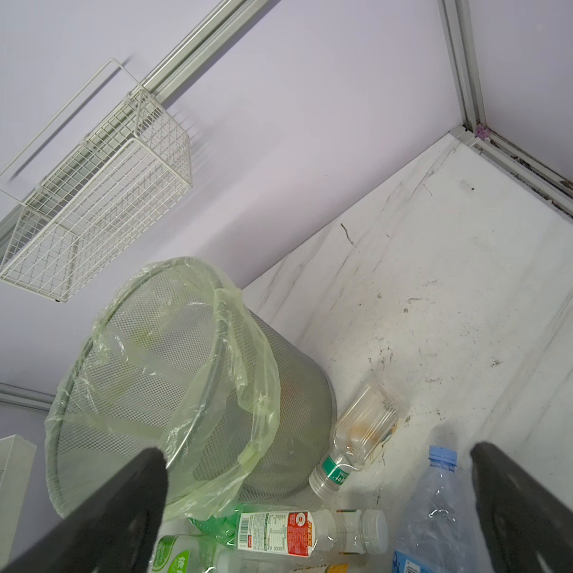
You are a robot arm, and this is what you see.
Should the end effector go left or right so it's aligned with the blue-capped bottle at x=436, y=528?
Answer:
Right
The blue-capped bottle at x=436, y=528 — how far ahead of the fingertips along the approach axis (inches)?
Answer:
5.5 in
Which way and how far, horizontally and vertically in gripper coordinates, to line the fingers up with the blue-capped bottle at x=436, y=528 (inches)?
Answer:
Right by 5.4 in / down by 12.1 in
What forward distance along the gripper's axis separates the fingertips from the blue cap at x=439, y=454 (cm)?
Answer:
18.6 cm
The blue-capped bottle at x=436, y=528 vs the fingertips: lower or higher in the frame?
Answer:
Lower
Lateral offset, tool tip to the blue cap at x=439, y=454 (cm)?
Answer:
Right by 14.9 cm
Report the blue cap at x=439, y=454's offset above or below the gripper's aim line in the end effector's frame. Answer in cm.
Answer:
Down by 25.6 cm
